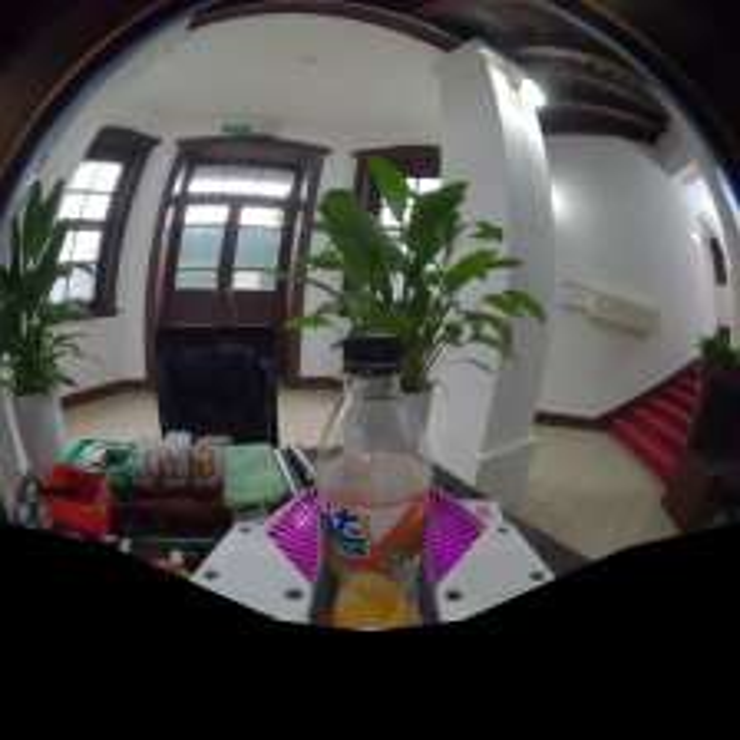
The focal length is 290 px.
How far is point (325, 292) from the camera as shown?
128.73 inches

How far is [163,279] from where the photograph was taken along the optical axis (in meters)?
2.617

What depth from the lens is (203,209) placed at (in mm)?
2689

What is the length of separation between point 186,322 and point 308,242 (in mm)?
1763

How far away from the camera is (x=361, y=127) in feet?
8.491

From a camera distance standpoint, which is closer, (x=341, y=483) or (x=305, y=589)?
(x=305, y=589)

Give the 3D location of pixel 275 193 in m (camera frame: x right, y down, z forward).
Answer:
(-1.226, -2.237, 3.041)

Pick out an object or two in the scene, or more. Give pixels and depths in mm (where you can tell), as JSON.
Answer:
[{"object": "dark wooden double door", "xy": [232, 282], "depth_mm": 3092}, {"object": "table", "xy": [553, 546], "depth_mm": 283}, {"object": "window", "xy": [80, 232]}, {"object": "red-carpeted staircase", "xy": [665, 424]}, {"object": "clear plastic bottle", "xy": [374, 497]}, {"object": "pale floor", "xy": [579, 490], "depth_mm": 1524}]

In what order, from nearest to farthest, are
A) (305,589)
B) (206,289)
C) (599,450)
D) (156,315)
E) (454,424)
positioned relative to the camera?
(305,589)
(454,424)
(599,450)
(156,315)
(206,289)

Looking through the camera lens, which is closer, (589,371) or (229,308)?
(589,371)

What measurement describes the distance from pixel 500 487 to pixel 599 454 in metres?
1.827

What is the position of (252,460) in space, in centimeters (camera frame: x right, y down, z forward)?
(-18.3, 14.2, 40.1)

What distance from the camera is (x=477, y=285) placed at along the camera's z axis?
1092mm

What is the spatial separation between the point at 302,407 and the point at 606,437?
11.388ft

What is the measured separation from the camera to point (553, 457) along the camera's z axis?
2.077 m

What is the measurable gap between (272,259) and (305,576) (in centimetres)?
368.6

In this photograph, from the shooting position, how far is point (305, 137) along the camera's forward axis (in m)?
2.610

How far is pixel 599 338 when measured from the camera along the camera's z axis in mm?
2468
